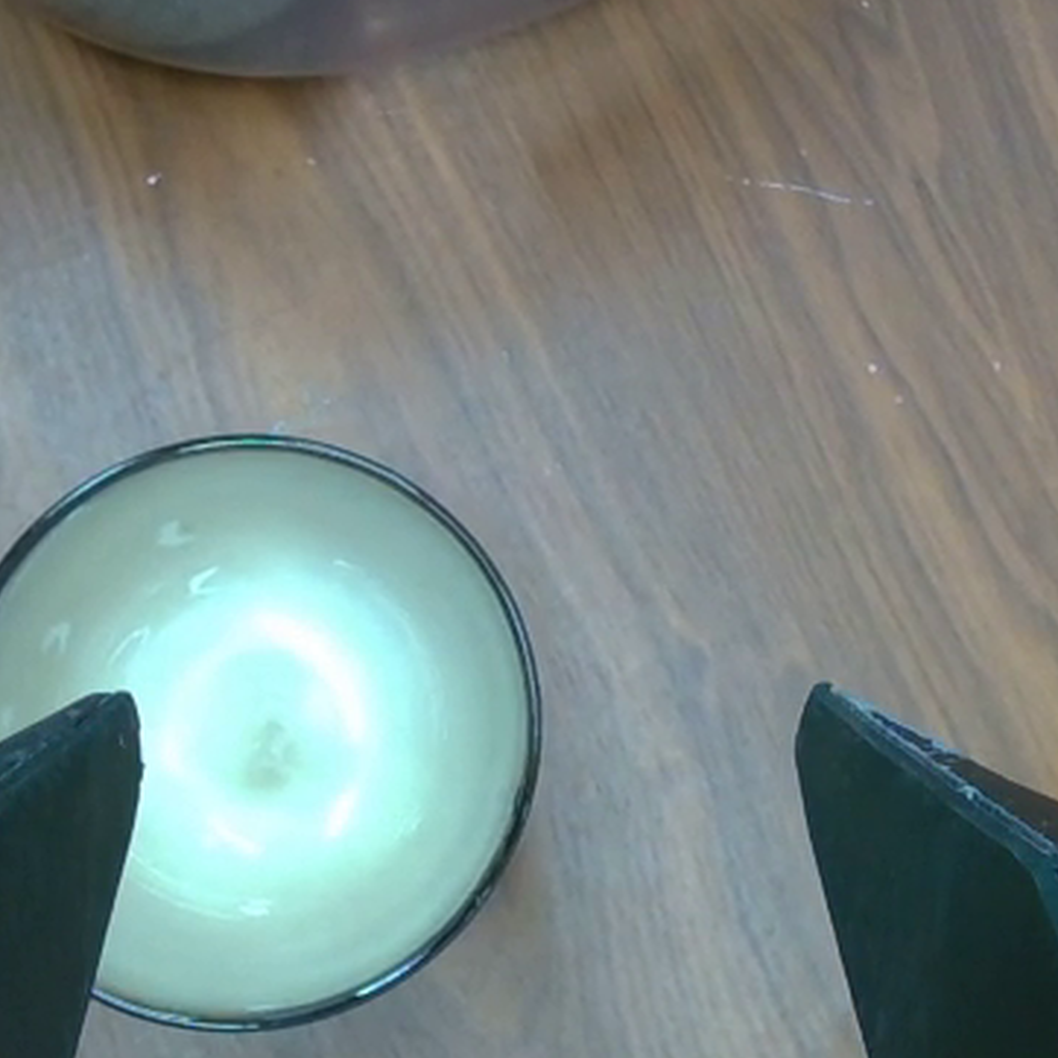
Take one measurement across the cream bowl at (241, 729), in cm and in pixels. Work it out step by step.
Physical span ≈ 13.0 cm
Edges: (94, 476), (419, 965)
Span in the image = √((419 − 94)² + (965 − 476)²) = 587 px
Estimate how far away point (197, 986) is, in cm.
25.4
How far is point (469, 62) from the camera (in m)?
0.348
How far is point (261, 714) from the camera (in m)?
0.306
